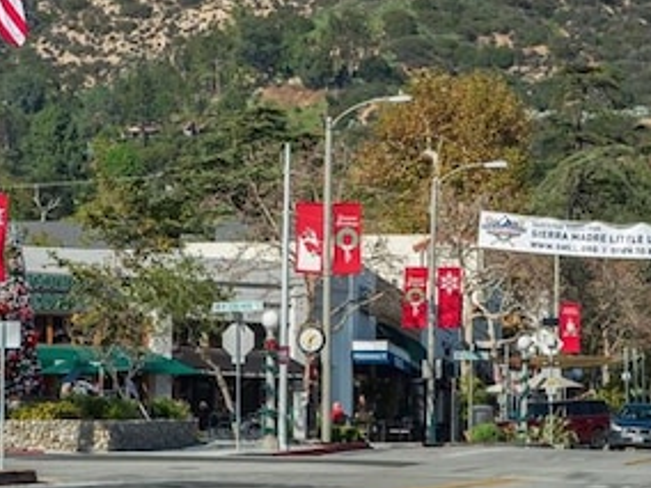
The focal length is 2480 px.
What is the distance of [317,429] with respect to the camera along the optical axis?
77723 mm

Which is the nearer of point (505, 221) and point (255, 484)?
point (255, 484)

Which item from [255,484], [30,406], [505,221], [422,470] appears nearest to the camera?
[255,484]

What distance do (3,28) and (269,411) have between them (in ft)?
62.1

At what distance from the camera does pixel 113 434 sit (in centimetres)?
6028

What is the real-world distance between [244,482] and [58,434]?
18912mm

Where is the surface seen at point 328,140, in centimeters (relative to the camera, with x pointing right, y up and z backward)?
(9, 282, -6783)

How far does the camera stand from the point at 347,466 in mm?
50721

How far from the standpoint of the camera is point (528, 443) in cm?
7826

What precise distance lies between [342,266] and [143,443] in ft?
26.4

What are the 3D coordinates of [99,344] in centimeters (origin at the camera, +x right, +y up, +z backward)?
(-678, -303, -7480)

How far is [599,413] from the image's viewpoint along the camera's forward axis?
78508 mm

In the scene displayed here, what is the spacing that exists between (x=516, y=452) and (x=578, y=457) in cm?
403

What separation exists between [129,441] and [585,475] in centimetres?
1674

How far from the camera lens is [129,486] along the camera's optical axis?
38.7 metres

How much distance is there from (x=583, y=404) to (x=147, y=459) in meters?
28.6

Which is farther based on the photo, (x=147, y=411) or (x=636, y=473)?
(x=147, y=411)

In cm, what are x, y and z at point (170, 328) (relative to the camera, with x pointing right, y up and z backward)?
(-483, -265, -7770)

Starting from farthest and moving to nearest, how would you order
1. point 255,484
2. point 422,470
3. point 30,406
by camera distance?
point 30,406, point 422,470, point 255,484

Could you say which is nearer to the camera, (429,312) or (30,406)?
(30,406)

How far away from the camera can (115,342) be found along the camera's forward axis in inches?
2950

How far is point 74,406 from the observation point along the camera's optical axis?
60499 millimetres

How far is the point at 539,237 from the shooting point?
73.5 m
